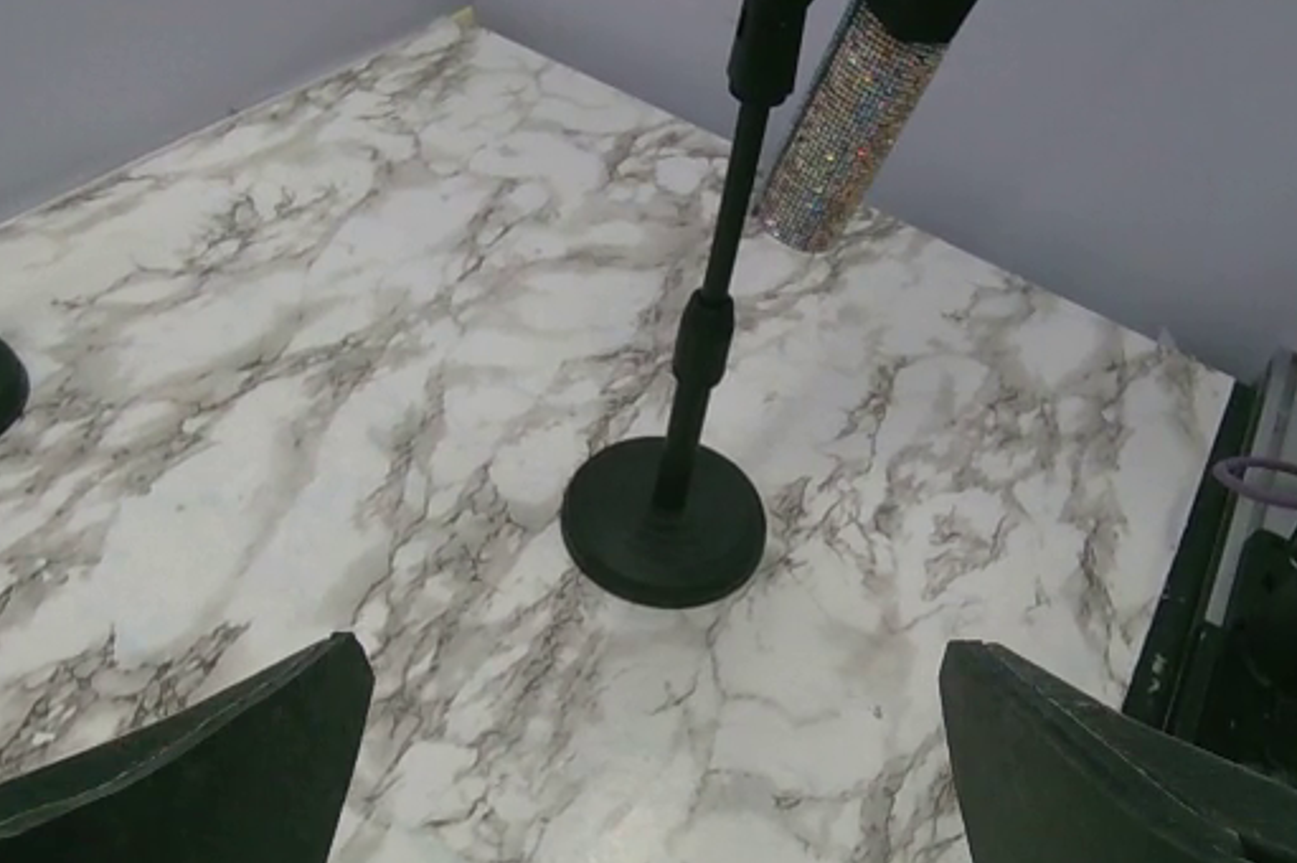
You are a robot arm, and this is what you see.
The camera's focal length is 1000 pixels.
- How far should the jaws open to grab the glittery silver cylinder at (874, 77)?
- Somewhere near 3.6 centimeters.
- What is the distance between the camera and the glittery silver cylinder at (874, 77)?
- Depth: 34.3 centimeters.
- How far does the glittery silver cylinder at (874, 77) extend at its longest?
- around 8.5 centimeters
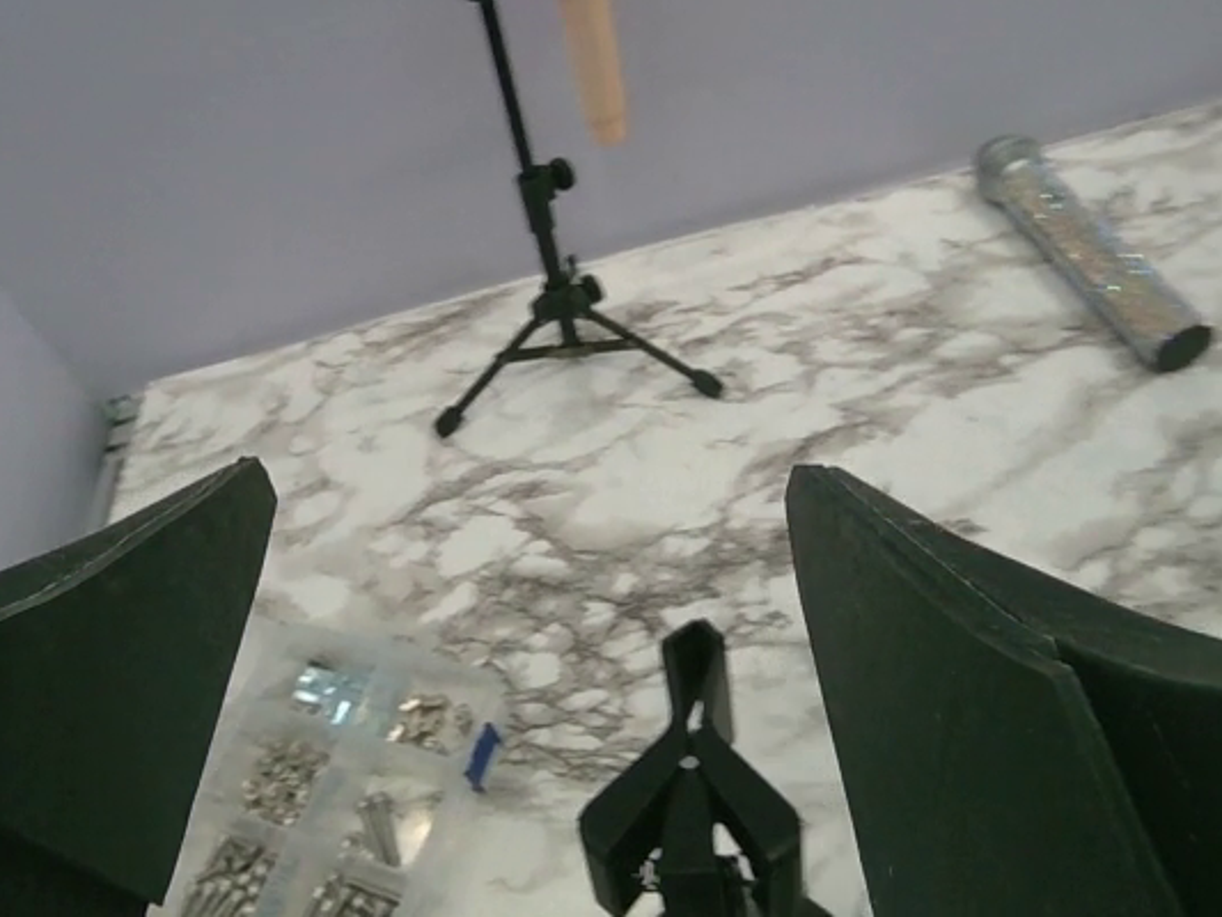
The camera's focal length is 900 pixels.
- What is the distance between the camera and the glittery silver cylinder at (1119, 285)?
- Depth: 56.2 centimeters.
